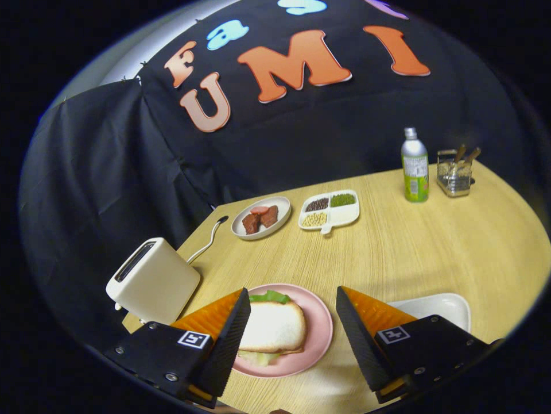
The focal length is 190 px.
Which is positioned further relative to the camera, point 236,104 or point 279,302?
point 236,104

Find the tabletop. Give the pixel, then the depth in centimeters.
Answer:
[423, 253], 24.7 centimeters

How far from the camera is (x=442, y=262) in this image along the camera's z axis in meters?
0.209

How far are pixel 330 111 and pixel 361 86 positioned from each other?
0.160 m

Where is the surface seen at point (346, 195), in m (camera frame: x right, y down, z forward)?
(0.203, -0.040, 0.514)

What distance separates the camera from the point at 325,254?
36.3 cm

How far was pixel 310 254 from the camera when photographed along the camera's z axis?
1.255 ft

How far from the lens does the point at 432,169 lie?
0.449m

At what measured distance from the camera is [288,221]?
54.4cm

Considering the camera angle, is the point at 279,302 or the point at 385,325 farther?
the point at 279,302

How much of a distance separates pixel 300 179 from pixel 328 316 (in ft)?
2.268

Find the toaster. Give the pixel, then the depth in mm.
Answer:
[152, 280], 307 mm

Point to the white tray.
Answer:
[443, 305]

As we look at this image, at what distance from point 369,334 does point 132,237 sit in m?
1.111

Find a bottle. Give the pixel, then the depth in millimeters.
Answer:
(415, 167), 309 millimeters

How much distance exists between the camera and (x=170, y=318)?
0.997 ft

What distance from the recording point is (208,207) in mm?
1183

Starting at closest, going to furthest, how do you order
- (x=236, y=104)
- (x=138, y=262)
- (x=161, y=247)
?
(x=138, y=262)
(x=161, y=247)
(x=236, y=104)

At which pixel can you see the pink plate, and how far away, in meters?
(320, 328), 0.207 meters

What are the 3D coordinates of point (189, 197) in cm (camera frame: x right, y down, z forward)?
(-55.0, -7.3, 111.0)

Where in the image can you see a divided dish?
(329, 209)

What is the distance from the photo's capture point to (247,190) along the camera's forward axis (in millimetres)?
1025

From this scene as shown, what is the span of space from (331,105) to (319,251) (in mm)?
550
